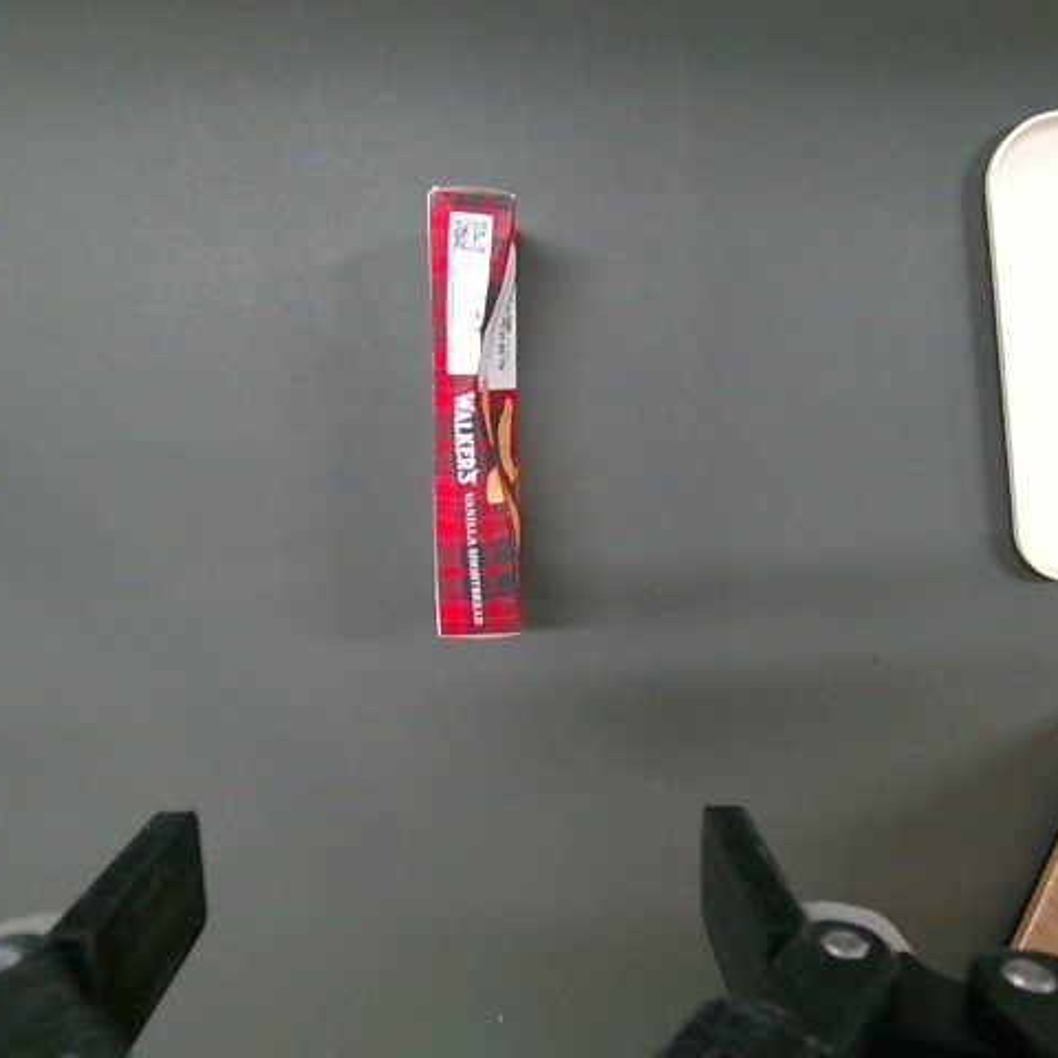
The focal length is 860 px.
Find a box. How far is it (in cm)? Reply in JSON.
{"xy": [470, 219], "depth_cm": 38.9}
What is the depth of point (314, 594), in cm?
52.5
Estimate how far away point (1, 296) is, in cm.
49.4
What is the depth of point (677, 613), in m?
0.526
